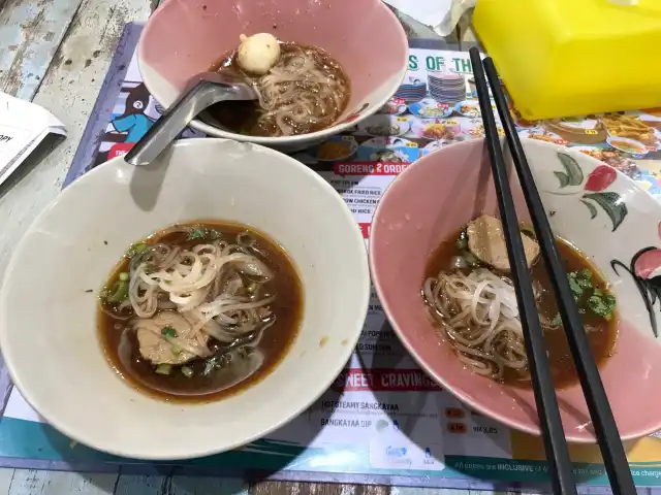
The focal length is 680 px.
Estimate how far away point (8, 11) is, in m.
0.49
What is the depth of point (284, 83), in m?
0.42
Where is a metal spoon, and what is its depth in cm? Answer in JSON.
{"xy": [187, 112], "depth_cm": 34.6}
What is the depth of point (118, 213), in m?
0.33
